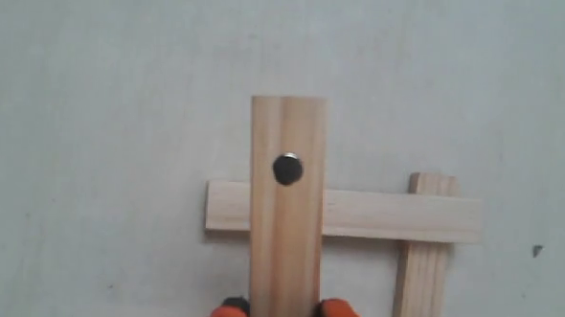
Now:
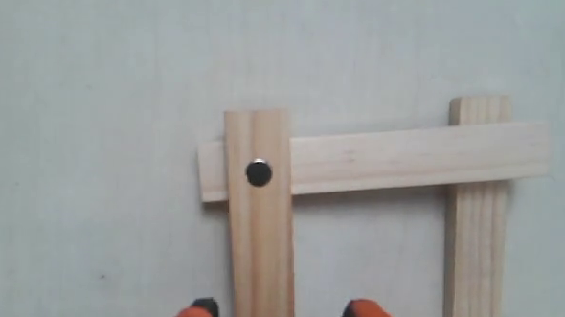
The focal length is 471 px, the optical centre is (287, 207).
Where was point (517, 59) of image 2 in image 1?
[465, 150]
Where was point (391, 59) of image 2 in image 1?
[369, 136]
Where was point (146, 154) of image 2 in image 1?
[164, 185]
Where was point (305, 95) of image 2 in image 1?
hidden
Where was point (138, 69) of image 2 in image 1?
[168, 116]
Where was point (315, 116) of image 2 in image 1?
hidden
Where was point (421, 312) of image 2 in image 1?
out of view
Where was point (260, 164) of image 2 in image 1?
moved
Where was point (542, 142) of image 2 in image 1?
[478, 217]
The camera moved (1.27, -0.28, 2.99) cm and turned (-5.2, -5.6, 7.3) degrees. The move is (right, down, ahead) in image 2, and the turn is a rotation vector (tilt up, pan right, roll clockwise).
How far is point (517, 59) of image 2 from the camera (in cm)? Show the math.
In image 1: (465, 150)
Lens distortion: small
Without the rotation = (465, 150) rotated by (5.2, 5.6, -7.3) degrees = (511, 76)
Shift in y = 76 − 59 = 17 px
Pixels from centre = 76 − 207 = -131 px
Depth = (focal length × move down − pixels from centre × move ahead) ÷ shift = (471 × (-0.28) − (-131) × 2.99) ÷ 17 = (-131.88 − (-391.69)) ÷ 17 = 259.81 ÷ 17 = 15.3 cm
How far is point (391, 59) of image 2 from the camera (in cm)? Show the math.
In image 1: (369, 136)
Lens distortion: small
Without the rotation = (369, 136) rotated by (5.2, 5.6, -7.3) degrees = (406, 76)
Shift in y = 76 − 59 = 17 px
Pixels from centre = 76 − 207 = -131 px
Depth = (focal length × move down − pixels from centre × move ahead) ÷ shift = (471 × (-0.28) − (-131) × 2.99) ÷ 17 = (-131.88 − (-391.69)) ÷ 17 = 259.81 ÷ 17 = 15.3 cm
